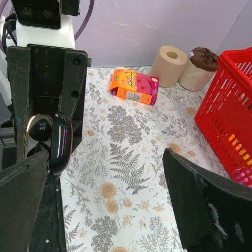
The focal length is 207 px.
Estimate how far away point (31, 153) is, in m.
0.173
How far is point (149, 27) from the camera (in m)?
0.750
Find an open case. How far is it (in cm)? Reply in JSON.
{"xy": [59, 143], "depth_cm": 16.0}
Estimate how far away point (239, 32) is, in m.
0.798
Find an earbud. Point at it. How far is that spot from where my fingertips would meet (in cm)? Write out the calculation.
Where the fingertips would meet: at (105, 154), depth ≈ 14.9 cm
Earbud: at (40, 129), depth ≈ 17.1 cm
Ahead = object depth − fingertip depth = 17.1 − 14.9 = 2.2 cm
Right of the fingertips ≈ -5.4 cm
Down from the fingertips ≈ -1.8 cm
Distance = √(ahead² + right² + down²) = √(2.2² + (-5.4)² + (-1.8)²) = 6.1 cm
